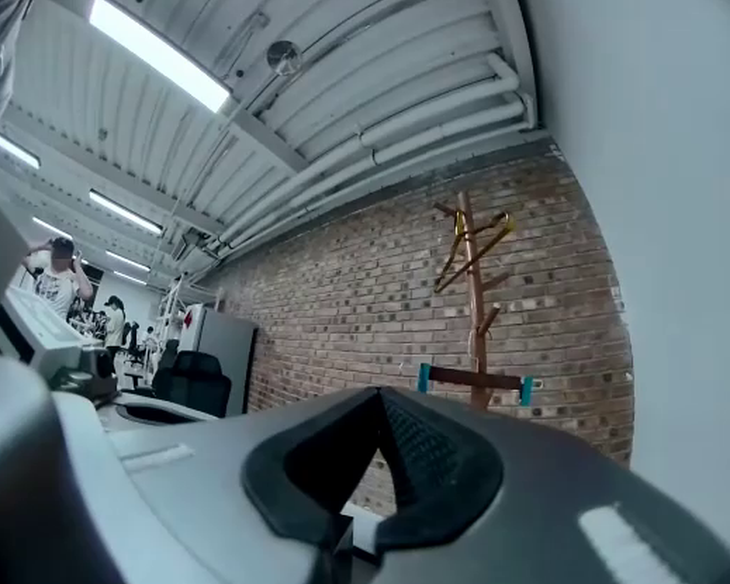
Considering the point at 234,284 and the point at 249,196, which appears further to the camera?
the point at 234,284

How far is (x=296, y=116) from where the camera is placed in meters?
1.306

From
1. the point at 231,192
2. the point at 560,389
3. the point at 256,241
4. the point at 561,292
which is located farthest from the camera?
the point at 256,241

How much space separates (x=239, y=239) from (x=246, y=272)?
426 millimetres

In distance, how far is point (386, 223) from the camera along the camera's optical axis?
1415 mm

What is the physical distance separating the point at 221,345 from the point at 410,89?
95.65 inches

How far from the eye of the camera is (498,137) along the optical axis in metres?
1.020

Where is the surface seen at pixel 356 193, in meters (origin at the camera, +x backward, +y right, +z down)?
(-1.655, -0.076, -0.812)

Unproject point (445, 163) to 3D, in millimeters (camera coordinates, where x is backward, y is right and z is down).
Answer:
(-1268, 545, -887)

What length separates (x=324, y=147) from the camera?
5.182 feet

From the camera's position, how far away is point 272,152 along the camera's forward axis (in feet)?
4.731

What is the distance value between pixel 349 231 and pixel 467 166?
962mm

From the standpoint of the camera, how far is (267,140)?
1.398 metres

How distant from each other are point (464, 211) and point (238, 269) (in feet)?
10.206

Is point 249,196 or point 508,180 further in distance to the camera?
point 249,196

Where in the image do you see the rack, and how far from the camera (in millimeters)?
(477,327), 422 millimeters

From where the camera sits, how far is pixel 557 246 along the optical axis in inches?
29.53

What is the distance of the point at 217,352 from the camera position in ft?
5.230
